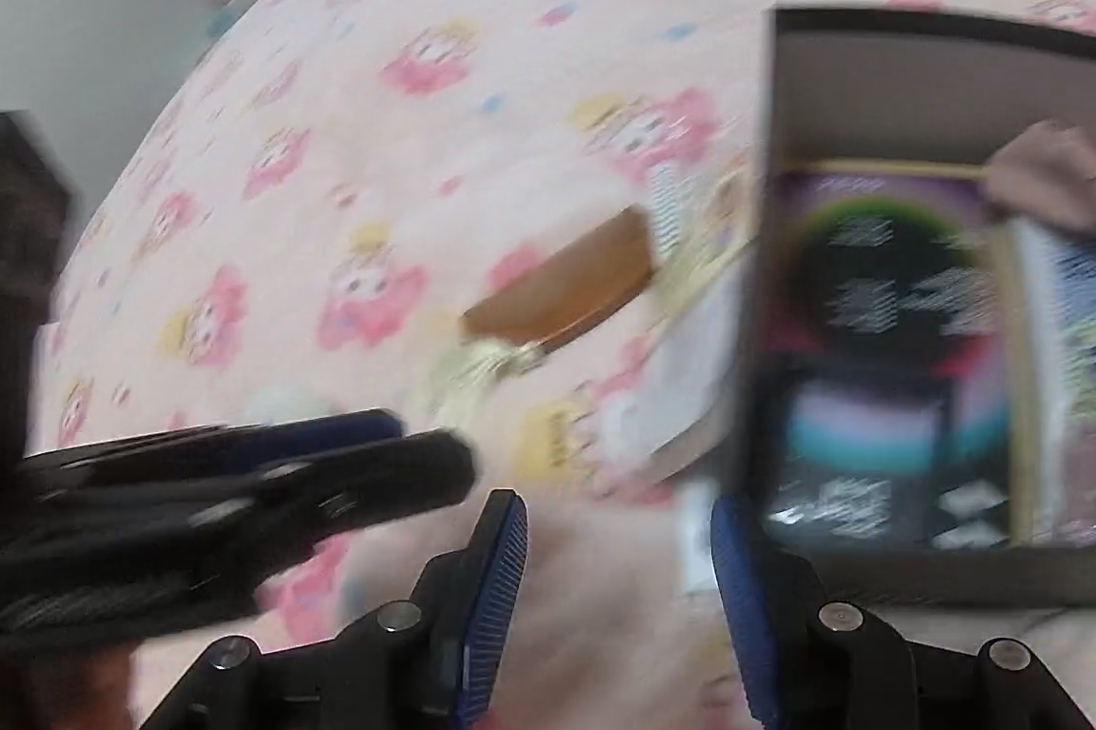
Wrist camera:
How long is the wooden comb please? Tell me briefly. Roughly 8.6 cm.
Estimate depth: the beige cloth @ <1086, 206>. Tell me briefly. Estimated at 18.9 cm.
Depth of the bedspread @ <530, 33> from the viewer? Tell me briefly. Roughly 39.8 cm.
